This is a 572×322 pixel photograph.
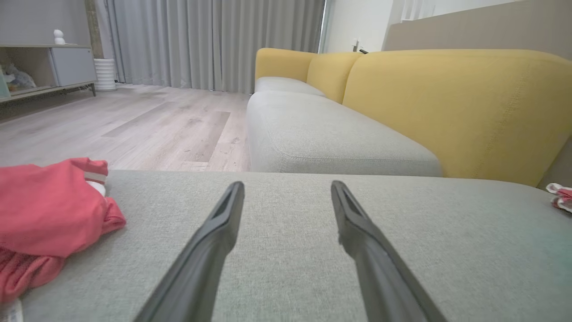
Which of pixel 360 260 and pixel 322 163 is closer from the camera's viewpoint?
pixel 360 260

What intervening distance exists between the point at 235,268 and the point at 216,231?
0.444 ft

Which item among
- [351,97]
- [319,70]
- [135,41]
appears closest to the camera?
[351,97]

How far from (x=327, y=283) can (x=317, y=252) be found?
0.110 feet

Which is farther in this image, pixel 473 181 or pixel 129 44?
pixel 129 44

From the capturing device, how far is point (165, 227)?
229 mm

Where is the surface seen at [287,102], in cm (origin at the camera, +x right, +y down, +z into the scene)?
(0.4, -33.7, 106.7)

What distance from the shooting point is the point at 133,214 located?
24.3 cm

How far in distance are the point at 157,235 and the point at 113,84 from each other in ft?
10.866

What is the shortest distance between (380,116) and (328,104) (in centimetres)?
27.2

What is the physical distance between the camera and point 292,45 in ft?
10.936

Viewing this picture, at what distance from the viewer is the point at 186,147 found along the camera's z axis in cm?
136.4

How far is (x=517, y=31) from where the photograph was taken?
2.537 feet

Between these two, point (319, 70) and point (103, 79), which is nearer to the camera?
point (319, 70)

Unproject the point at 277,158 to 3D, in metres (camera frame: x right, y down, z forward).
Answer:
(-0.023, -0.032, 0.589)

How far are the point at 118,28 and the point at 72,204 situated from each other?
4.034m

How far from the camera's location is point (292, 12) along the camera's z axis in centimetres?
313.4

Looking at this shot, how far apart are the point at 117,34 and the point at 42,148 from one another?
9.023 ft

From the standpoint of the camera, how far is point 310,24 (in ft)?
10.637

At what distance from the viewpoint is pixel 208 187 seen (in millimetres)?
318

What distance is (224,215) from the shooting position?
0.269 ft

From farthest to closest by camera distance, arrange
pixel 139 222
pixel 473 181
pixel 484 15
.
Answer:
pixel 484 15 > pixel 473 181 > pixel 139 222

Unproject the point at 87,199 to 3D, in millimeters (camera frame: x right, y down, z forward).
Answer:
(-183, 26, 193)
